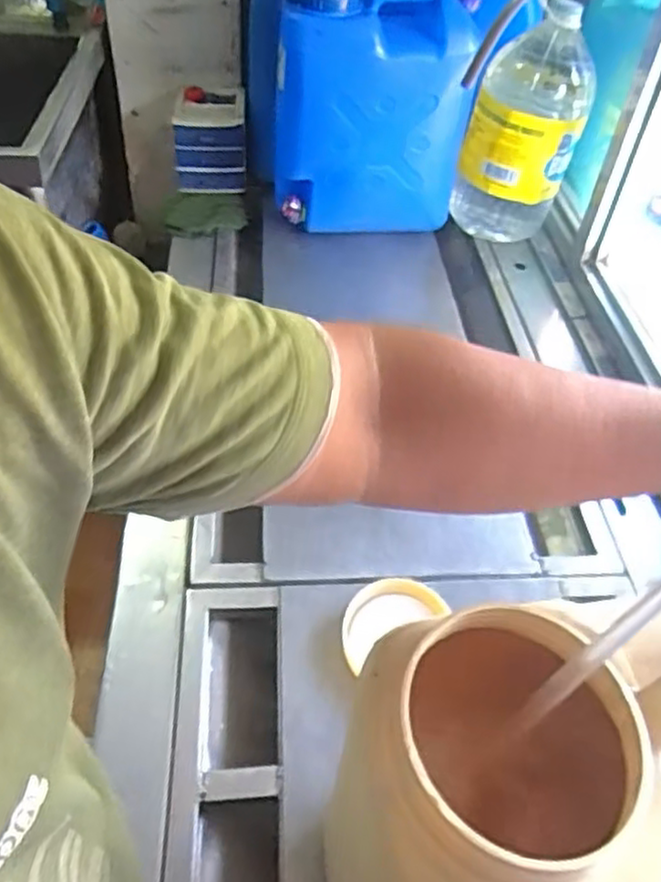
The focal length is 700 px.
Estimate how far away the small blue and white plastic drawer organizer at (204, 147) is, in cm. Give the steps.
Edge pixels: (209, 89), (209, 193)
True span: about 20.8 cm
Span in the image = 193 - 89 = 104 px
Depth = focal length * true span / span in the image = 700 * 20.8 / 104 = 140.0 cm
